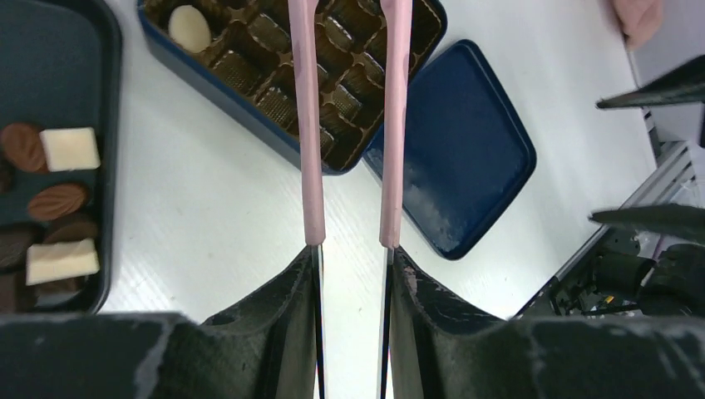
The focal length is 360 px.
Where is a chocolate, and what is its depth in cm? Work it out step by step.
Pixel: (62, 199)
Edge pixels: (52, 186), (63, 215)
Span in the image = sqrt((63 - 52)^2 + (215 - 186)^2) = 31 px
True span ≈ 2.1 cm
Depth = focal length * true span / span in the image = 360 * 2.1 / 31 = 24.4 cm
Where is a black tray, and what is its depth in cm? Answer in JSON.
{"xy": [60, 33], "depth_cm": 24.6}
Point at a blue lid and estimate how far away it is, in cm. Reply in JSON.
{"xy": [468, 149], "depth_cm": 40.6}
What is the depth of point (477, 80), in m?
0.407
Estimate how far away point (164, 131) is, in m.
0.278
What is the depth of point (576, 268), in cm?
49.9
